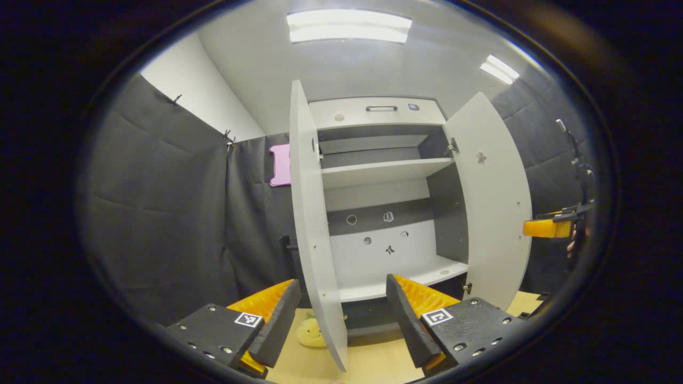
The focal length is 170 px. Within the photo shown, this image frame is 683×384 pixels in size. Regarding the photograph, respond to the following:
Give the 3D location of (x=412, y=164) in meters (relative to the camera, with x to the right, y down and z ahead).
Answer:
(0.077, -0.036, 0.169)

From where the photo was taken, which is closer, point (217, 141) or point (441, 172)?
point (441, 172)

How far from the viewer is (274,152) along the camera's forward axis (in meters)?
0.32

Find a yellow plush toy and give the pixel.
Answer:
[309, 333]

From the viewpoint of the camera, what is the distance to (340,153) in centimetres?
25.3

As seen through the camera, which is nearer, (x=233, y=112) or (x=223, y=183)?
(x=223, y=183)

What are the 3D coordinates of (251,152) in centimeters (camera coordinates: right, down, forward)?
(-18.7, -9.9, 31.3)

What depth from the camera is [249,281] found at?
0.779 ft

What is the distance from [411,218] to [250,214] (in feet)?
0.88

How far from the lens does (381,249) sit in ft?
0.75

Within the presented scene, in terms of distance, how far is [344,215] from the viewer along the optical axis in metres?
0.24

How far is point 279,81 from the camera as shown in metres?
0.57

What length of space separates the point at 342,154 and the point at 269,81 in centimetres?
66.5

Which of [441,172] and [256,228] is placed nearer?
[441,172]

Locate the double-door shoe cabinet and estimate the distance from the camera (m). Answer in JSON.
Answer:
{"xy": [384, 176], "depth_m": 0.209}

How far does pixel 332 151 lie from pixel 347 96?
0.307 ft

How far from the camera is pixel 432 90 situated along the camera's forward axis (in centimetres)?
74.0

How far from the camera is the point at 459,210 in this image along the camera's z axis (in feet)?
0.56

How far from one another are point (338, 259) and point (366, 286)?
0.195 ft
